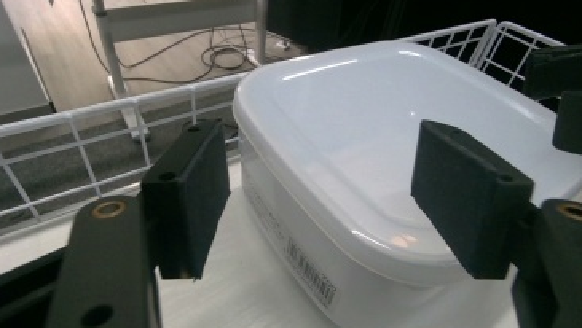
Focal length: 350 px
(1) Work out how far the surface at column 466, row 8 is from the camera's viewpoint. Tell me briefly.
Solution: I'd say 3.5 feet.
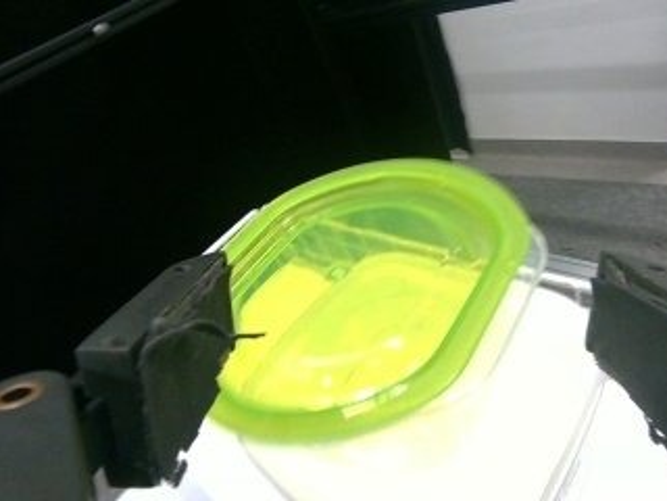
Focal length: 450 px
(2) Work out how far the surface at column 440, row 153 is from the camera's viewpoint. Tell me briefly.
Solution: I'd say 4.5 feet.
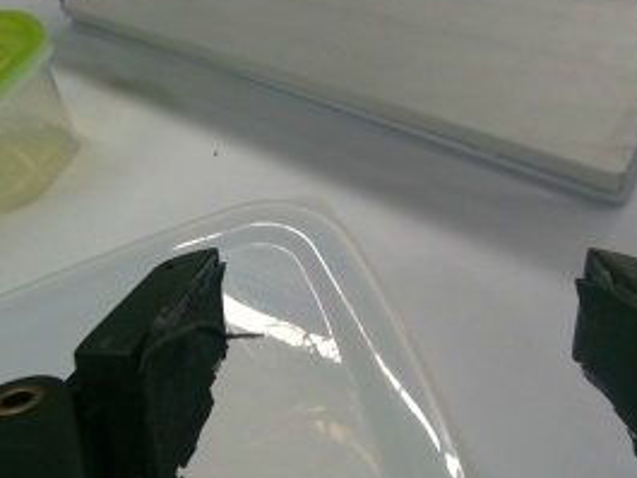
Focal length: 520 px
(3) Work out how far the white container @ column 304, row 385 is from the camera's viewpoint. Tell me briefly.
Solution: I'd say 0.6 feet.
